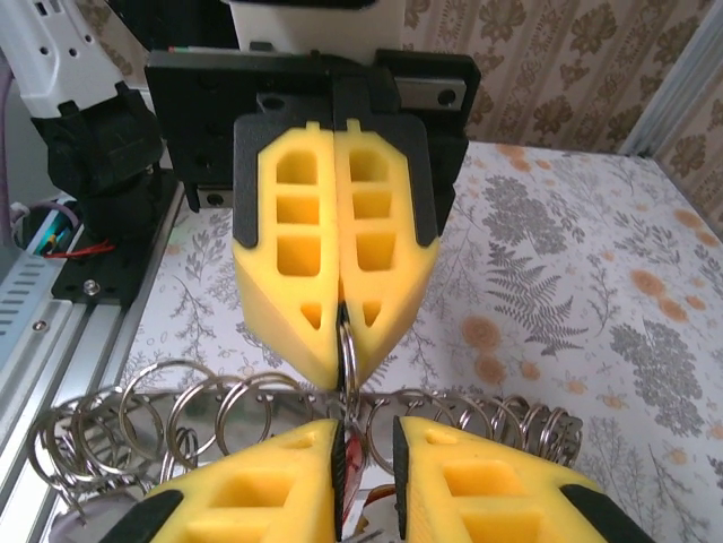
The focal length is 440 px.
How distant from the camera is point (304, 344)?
0.328 feet

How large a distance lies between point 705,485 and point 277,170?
0.442m

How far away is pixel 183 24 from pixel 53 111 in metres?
0.198

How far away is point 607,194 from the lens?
633mm

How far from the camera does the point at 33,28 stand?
305 millimetres

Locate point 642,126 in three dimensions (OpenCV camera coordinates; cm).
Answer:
(48.0, -25.1, 75.5)

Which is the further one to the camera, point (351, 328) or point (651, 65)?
point (651, 65)

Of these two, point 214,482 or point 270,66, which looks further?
point 270,66

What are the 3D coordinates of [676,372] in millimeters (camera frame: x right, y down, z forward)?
(311, 101, 435)

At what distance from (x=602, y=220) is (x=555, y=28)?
29.4 cm

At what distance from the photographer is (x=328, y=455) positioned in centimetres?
7.3

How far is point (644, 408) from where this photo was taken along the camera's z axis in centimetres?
40.2

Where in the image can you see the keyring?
(348,345)

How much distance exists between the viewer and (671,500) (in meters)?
0.349

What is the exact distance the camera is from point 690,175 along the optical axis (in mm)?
696

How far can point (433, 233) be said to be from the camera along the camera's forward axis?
0.367 ft

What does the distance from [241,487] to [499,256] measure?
483mm
